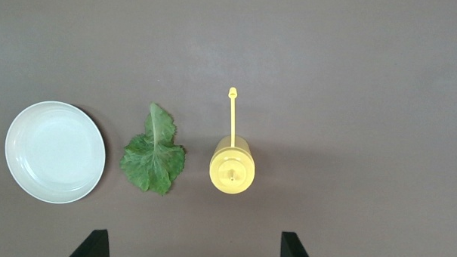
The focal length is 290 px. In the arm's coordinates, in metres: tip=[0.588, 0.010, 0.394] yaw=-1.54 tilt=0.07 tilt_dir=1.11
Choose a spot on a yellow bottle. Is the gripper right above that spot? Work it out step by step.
Yellow bottle: pixel (233, 167)
Where the gripper would land: (218, 163)
Error right in the image ≈ 0.019 m
Error up in the image ≈ -0.005 m
Image right, in the arm's axes = (cos(yaw), sin(yaw)) = (cos(-1.54), sin(-1.54)) = (0.031, -1.000)
Image up, in the arm's axes = (-sin(yaw), cos(yaw)) = (1.000, 0.031)
Move = error right × image right + error up × image up = 0.019 × (0.031, -1.000) + (-0.005) × (1.000, 0.031) = (-0.004, -0.019) m
Target = tip + move = (0.588, 0.010) + (-0.004, -0.019) = (0.584, -0.009) m
Distance to move = √((-0.004)² + (-0.019)²) = 0.019 m
Lined up (within 0.02 m)? 0.019 < 0.02, so yes
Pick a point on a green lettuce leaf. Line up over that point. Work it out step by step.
Green lettuce leaf: pixel (152, 162)
Where the gripper would land: (218, 163)
Error right in the image ≈ -0.133 m
Error up in the image ≈ -0.025 m
Image right, in the arm's axes = (cos(yaw), sin(yaw)) = (cos(-1.54), sin(-1.54)) = (0.031, -1.000)
Image up, in the arm's axes = (-sin(yaw), cos(yaw)) = (1.000, 0.031)
Move = error right × image right + error up × image up = -0.133 × (0.031, -1.000) + (-0.025) × (1.000, 0.031) = (-0.029, 0.132) m
Target = tip + move = (0.588, 0.010) + (-0.029, 0.132) = (0.559, 0.142) m
Distance to move = √((-0.029)² + 0.132²) = 0.135 m
Lined up to begin with (within 0.02 m)? 0.135 ≥ 0.02, so no
